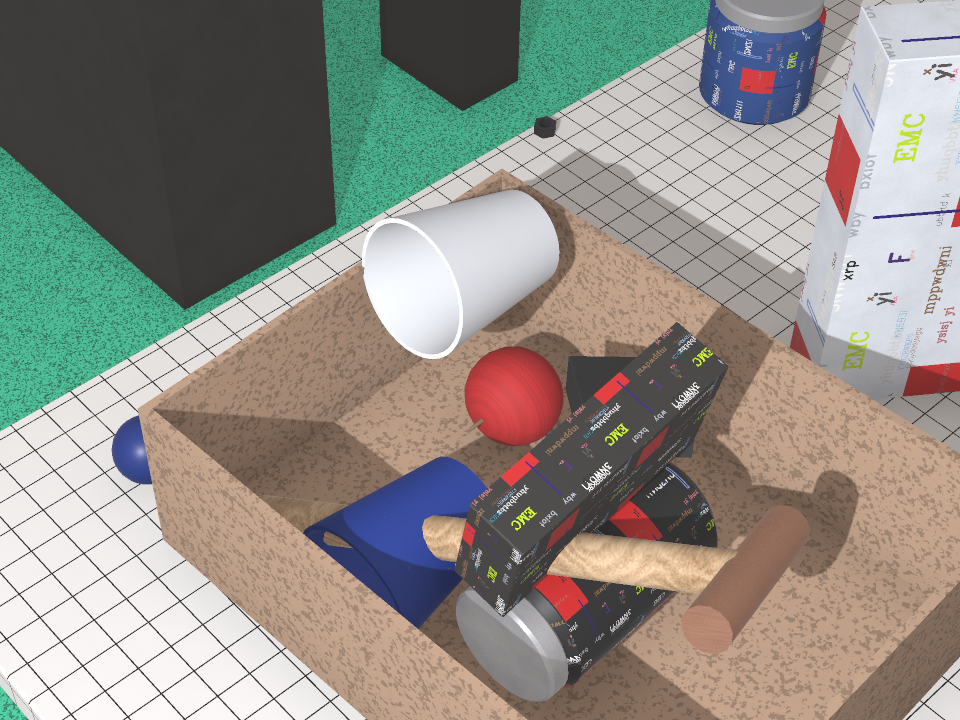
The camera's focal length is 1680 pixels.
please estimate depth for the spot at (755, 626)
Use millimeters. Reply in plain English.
It's 997 mm away.
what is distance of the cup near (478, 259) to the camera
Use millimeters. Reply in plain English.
991 mm from the camera.
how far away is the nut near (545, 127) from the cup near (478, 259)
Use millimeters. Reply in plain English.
The distance is about 364 mm.
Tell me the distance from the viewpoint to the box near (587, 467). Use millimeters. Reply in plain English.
It's about 858 mm away.
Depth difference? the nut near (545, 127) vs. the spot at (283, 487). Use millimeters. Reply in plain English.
Around 263 mm deeper.
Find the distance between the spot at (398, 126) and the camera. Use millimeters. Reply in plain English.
The spot at (398, 126) sits about 2660 mm away.
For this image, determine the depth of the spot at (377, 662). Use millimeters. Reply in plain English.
Roughly 897 mm.
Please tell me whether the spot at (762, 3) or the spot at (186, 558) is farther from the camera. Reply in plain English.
The spot at (762, 3) is the more distant one.
